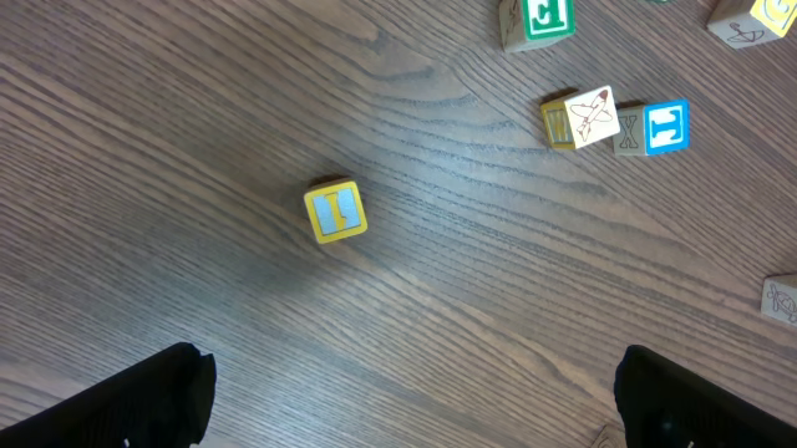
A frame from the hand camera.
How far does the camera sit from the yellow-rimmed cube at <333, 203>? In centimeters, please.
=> 22.5 cm
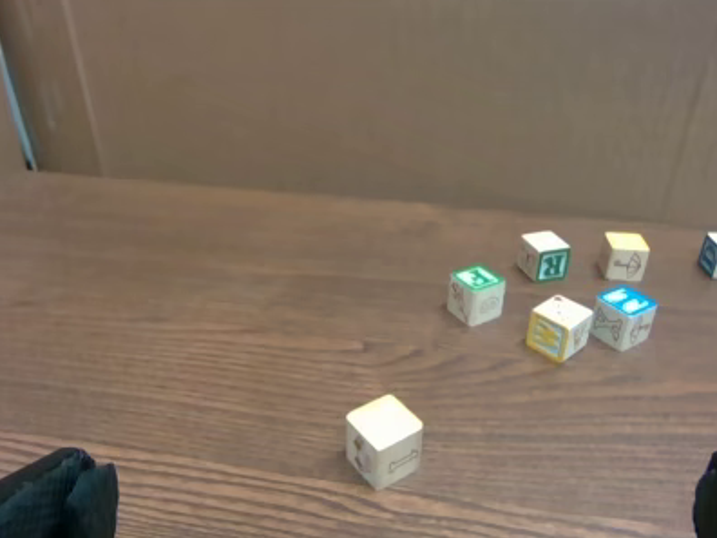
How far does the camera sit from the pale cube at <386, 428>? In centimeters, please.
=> 29.6 cm
